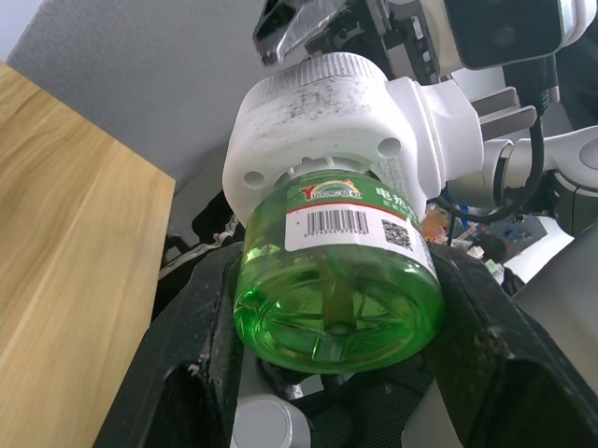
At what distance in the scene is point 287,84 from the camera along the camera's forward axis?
0.358 feet

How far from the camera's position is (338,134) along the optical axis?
8.7cm

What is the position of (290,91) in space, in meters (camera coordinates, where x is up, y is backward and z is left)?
(0.036, -0.104, 0.002)

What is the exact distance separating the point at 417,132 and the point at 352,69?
0.03 meters

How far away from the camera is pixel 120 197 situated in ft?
1.48

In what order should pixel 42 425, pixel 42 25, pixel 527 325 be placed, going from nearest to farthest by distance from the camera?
pixel 527 325, pixel 42 425, pixel 42 25

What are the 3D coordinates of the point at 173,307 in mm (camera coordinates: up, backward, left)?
(-16, -67, 22)

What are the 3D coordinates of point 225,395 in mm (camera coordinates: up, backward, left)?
(-31, -65, 13)

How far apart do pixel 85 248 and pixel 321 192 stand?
1.154 ft

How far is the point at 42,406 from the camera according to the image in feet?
0.79

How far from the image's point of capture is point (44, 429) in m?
0.23

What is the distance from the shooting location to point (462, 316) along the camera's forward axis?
66 millimetres

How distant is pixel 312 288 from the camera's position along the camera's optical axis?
0.07 metres

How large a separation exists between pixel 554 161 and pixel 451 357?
0.27 meters

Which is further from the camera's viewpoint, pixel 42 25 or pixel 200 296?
pixel 42 25

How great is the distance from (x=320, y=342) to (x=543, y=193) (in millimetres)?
283

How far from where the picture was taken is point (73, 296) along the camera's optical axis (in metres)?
0.31

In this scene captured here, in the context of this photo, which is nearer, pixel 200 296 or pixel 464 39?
pixel 200 296

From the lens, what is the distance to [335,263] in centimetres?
6.3

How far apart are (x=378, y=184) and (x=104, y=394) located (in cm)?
28.7

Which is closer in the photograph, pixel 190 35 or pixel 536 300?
pixel 536 300

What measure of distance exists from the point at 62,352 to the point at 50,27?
59.8cm

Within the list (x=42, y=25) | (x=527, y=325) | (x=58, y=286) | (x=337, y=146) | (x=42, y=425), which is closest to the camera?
(x=527, y=325)
